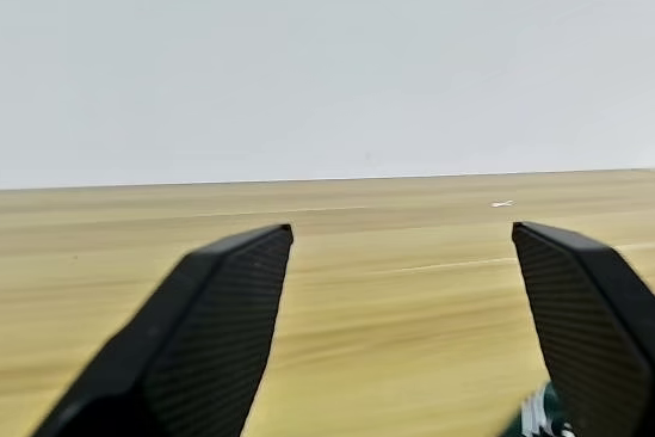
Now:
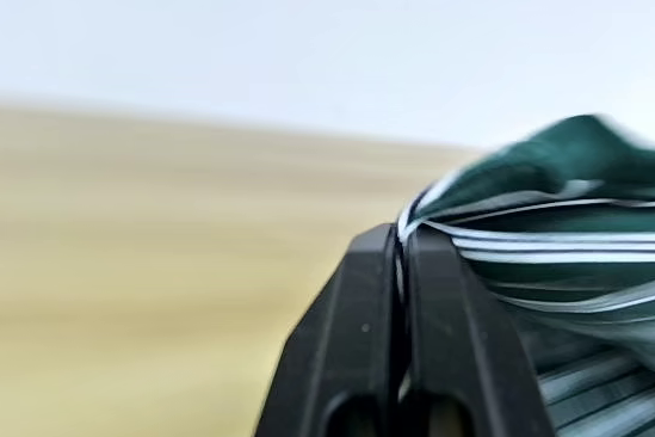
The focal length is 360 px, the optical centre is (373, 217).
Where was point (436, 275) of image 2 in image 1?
on the gripper
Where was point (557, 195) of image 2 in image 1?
moved
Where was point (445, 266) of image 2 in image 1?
on the gripper
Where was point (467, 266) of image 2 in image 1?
on the gripper
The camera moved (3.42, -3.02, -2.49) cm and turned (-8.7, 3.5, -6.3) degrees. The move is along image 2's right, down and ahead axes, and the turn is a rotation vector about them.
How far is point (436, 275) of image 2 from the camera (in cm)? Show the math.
Match in image 1: it moves with the camera, so can't triangulate
Estimated depth ≈ 6.8 cm
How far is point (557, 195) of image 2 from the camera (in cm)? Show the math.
Match in image 1: it moved, so can't triangulate
Estimated depth ≈ 8.4 cm
